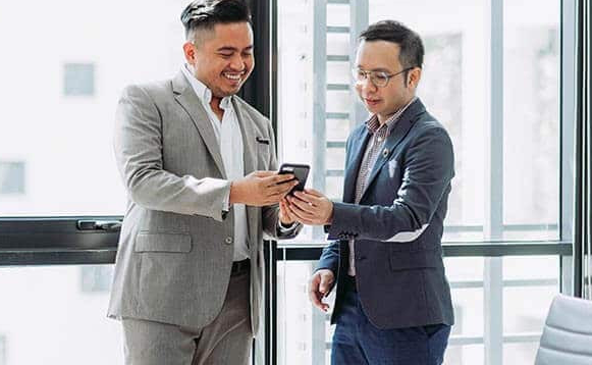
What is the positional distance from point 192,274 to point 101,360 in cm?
100

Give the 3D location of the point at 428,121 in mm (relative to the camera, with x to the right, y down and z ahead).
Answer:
(471, -216, 4240)

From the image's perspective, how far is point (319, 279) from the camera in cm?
442

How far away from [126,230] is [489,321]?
2.01 m

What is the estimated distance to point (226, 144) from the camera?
168 inches

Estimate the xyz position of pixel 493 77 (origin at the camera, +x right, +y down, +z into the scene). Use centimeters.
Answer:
(90, -48, 544)

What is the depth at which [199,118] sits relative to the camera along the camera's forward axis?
4.14m

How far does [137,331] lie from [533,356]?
2.22 metres

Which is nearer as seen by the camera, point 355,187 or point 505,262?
point 355,187

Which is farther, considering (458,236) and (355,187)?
(458,236)

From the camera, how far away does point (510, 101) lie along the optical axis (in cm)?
548

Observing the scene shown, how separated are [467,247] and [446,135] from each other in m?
1.24

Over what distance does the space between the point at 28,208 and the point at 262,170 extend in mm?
1102

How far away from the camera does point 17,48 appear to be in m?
4.80

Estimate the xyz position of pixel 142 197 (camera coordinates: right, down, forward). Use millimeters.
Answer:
(-516, 50, 3984)

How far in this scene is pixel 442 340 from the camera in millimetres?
4222

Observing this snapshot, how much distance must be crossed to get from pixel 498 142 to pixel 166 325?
2.05 m

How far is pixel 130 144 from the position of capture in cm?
404

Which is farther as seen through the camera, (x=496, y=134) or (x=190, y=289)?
(x=496, y=134)

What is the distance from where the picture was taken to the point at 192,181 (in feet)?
13.0

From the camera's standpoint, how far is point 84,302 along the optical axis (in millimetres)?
4867
